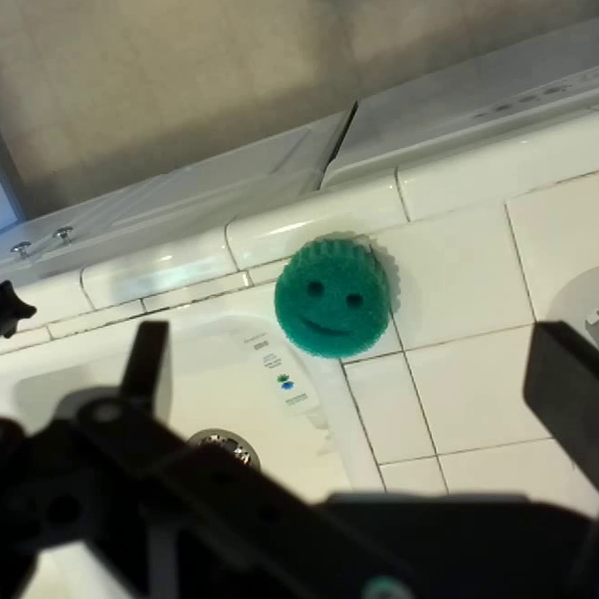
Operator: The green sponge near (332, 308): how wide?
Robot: roughly 9.4 cm
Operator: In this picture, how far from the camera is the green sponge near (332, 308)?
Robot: roughly 55.9 cm
